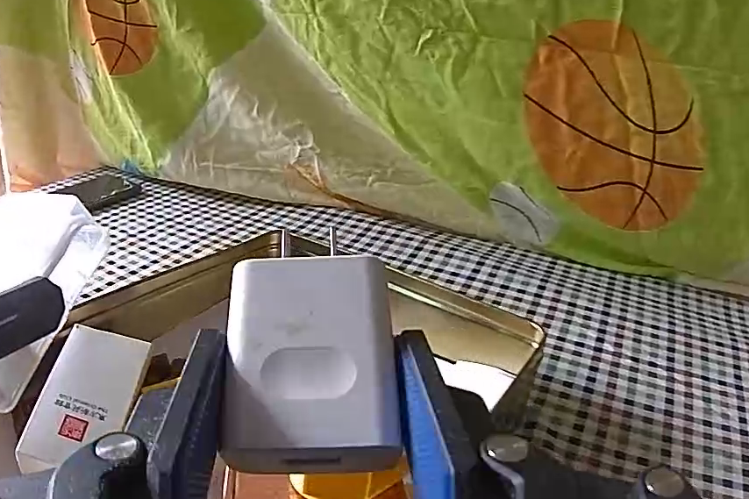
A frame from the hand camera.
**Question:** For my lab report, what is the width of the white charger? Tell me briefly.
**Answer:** I'd put it at 35 millimetres.

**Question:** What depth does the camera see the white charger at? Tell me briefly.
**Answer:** It's about 105 millimetres away.

